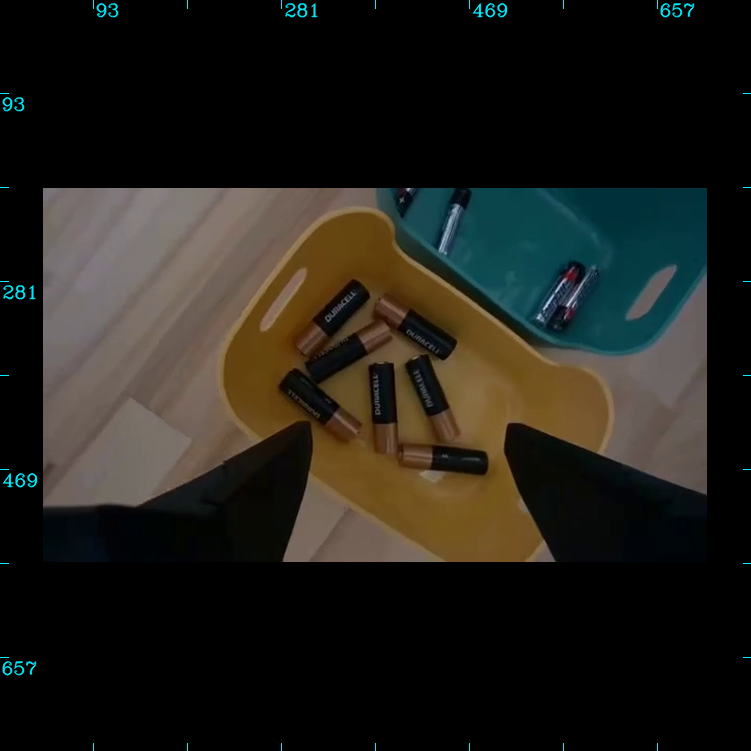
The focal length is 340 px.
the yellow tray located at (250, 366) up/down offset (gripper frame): 0.4 inches up
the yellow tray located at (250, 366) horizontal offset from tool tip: 2.6 inches to the left
